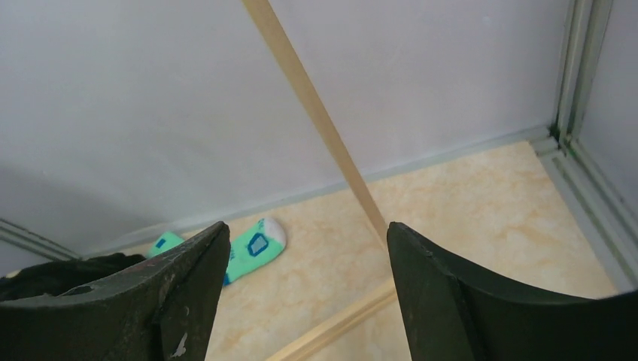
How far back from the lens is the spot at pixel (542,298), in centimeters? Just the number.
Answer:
6
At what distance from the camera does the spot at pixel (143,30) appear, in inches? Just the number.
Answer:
17
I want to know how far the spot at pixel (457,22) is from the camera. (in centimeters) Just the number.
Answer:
42
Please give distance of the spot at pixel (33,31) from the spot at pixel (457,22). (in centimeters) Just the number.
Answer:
58
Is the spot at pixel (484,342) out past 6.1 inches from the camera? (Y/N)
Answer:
N
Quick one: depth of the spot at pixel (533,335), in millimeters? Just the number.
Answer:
54
